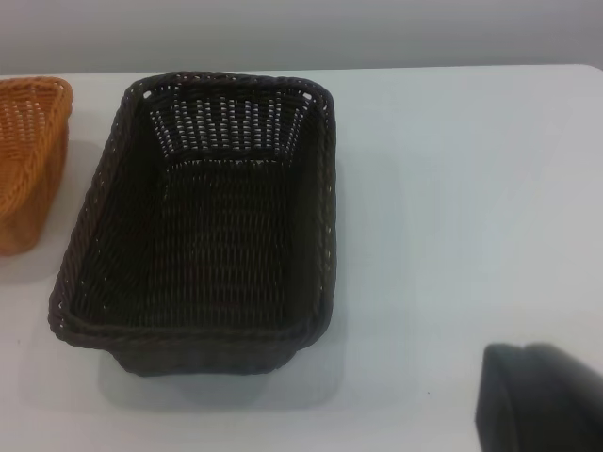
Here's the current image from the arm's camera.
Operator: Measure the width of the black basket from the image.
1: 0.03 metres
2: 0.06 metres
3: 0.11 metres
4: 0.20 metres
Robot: 4: 0.20 metres
